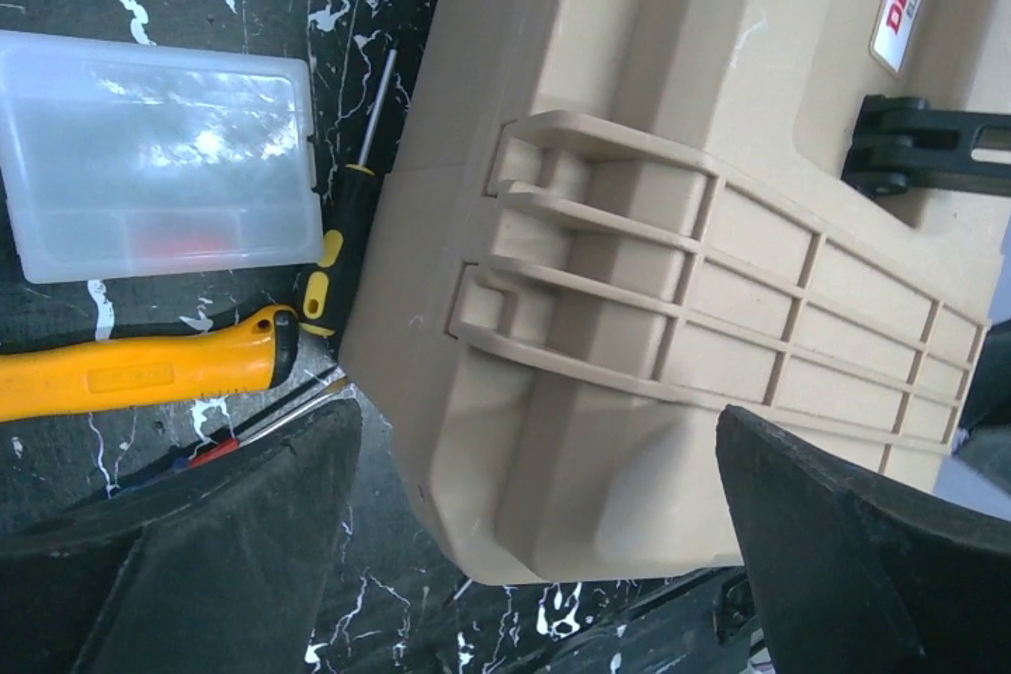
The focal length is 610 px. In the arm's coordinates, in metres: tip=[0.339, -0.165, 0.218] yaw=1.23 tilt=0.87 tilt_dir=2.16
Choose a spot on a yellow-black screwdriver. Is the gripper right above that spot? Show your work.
Yellow-black screwdriver: at (330, 288)
Spot straight below the gripper: (510, 403)
Offset right in the picture ≈ 0.005 m, ignoring height (the point only appears left of the landing spot because of the viewpoint)
Offset up in the picture ≈ 0.011 m
Picture right, in the arm's axes = (cos(yaw), sin(yaw)) = (cos(1.23), sin(1.23)) = (0.334, 0.942)
Picture up, in the arm's axes = (-sin(yaw), cos(yaw)) = (-0.942, 0.334)
Move = offset right × picture right + offset up × picture up = 0.005 × (0.334, 0.942) + 0.011 × (-0.942, 0.334) = (-0.009, 0.008) m
New position = tip + move = (0.339, -0.165) + (-0.009, 0.008) = (0.330, -0.157) m
Distance to move = √((-0.009)² + 0.008²) = 0.012 m
Lined up (within 0.02 m)? 0.012 < 0.02, so yes
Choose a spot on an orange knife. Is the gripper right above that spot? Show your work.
Orange knife: at (136, 371)
Spot straight below the gripper: (510, 403)
Offset right in the picture ≈ -0.077 m
Offset up in the picture ≈ -0.019 m, ignoring height (the point only appears above the landing spot because of the viewpoint)
Picture right, in the arm's axes = (cos(yaw), sin(yaw)) = (cos(1.23), sin(1.23)) = (0.334, 0.942)
Picture up, in the arm's axes = (-sin(yaw), cos(yaw)) = (-0.942, 0.334)
Move = offset right × picture right + offset up × picture up = -0.077 × (0.334, 0.942) + (-0.019) × (-0.942, 0.334) = (-0.008, -0.079) m
New position = tip + move = (0.339, -0.165) + (-0.008, -0.079) = (0.331, -0.244) m
Distance to move = √((-0.008)² + (-0.079)²) = 0.079 m
Lined up (within 0.02 m)? 0.079 ≥ 0.02, so no
